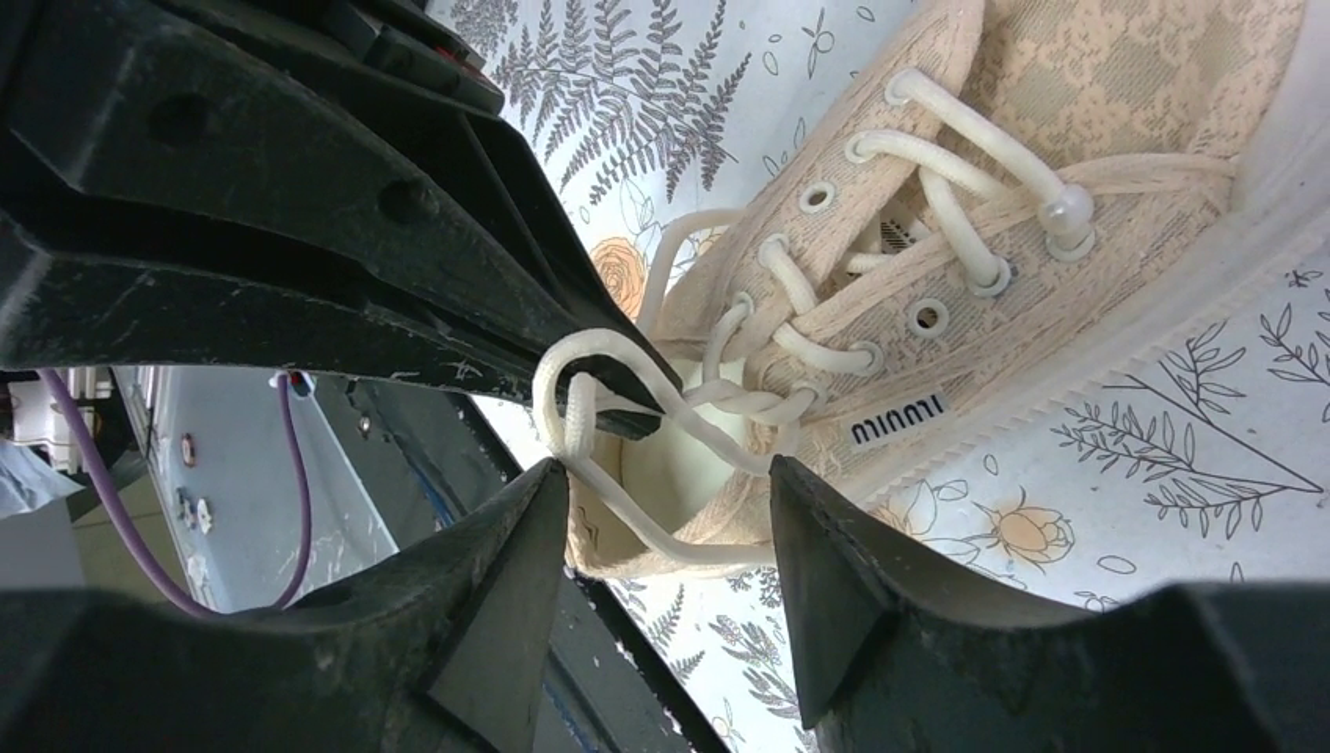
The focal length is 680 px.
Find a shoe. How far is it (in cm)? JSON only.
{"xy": [897, 306], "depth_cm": 14.9}
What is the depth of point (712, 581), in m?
0.271
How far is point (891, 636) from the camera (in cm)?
6.5
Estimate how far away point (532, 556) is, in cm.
10.8
